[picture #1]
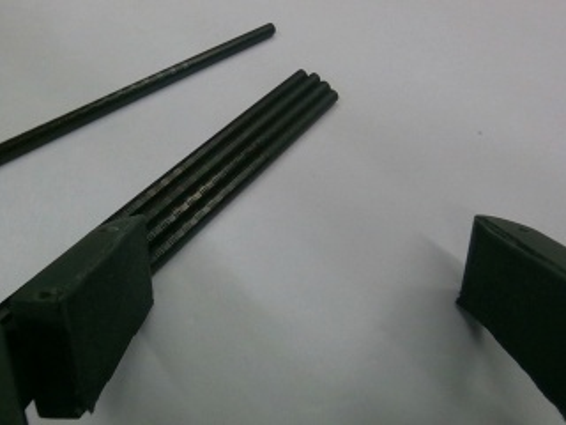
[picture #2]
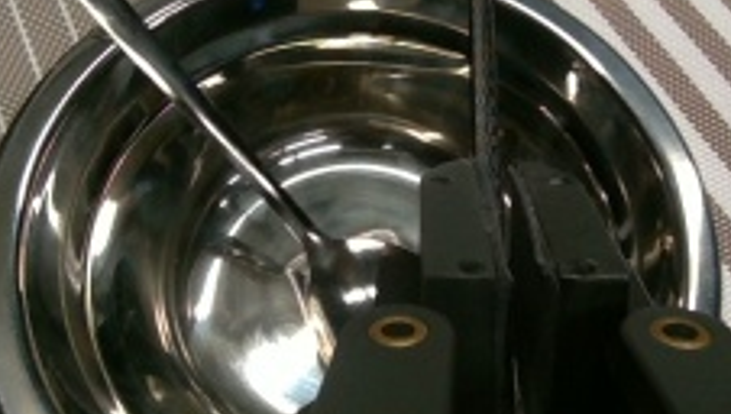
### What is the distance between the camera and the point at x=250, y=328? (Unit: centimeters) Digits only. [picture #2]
17.1

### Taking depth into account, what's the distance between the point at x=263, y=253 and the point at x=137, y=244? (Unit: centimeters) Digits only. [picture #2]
3.0

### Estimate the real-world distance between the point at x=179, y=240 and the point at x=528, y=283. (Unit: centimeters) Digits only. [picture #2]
10.5

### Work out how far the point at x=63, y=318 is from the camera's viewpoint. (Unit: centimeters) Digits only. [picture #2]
13.4

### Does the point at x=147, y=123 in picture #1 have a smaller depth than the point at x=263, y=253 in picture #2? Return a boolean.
True

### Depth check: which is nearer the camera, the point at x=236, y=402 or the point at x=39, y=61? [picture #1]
point at x=236, y=402

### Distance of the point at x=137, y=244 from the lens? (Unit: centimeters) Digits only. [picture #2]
16.0

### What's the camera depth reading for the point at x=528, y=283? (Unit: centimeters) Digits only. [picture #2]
8.5

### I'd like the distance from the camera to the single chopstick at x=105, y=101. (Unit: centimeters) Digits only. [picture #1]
13.1

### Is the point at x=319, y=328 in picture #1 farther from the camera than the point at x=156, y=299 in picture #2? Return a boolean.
False

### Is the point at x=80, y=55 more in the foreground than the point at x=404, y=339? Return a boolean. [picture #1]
False

